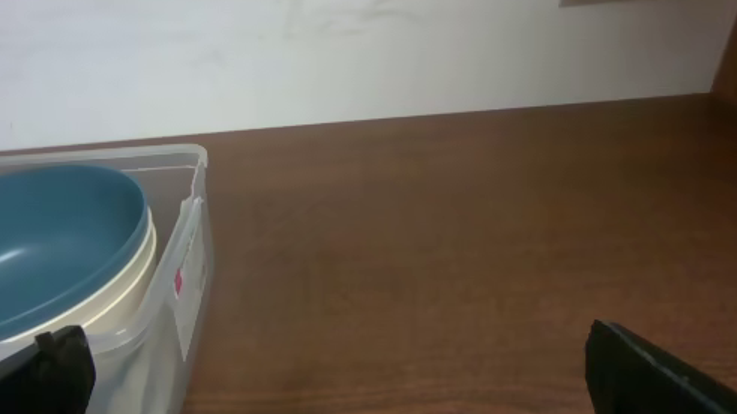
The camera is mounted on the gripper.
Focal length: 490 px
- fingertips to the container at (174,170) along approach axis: 0.246 m
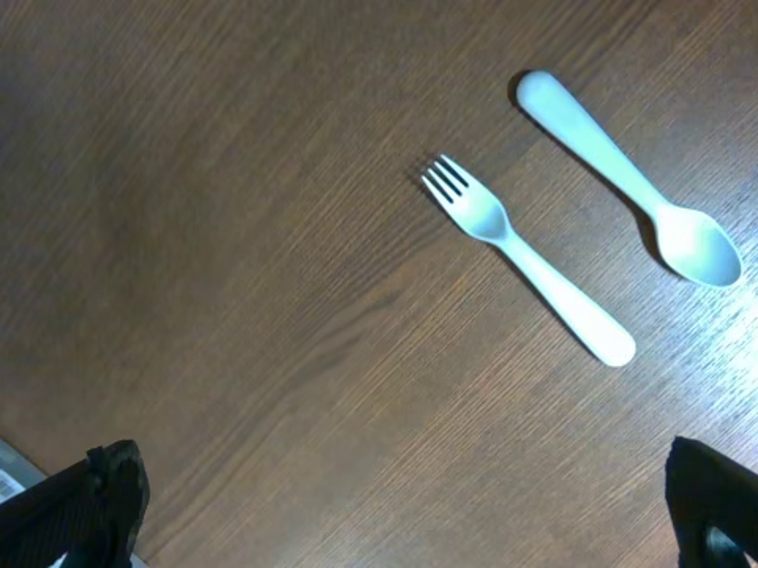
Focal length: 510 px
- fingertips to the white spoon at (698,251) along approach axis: 0.194 m
